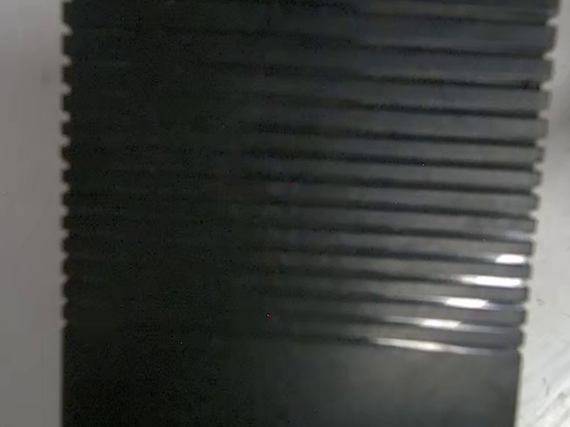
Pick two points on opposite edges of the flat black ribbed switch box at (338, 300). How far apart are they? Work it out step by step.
Actual span ≈ 6.3 cm
Edge pixels: (64, 288), (523, 309)
Span in the image = sqrt((523 - 64)^2 + (309 - 288)^2) = 459 px
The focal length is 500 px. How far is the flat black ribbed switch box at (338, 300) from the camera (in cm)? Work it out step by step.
Distance = focal length * actual span / span in the image = 500 * 6.3 / 459 = 6.9 cm
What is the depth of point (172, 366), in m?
0.069
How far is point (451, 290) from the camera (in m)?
0.068
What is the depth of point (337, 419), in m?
0.069
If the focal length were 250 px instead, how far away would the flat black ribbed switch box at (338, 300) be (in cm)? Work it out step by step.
Distance = focal length * actual span / span in the image = 250 * 6.3 / 459 = 3.4 cm
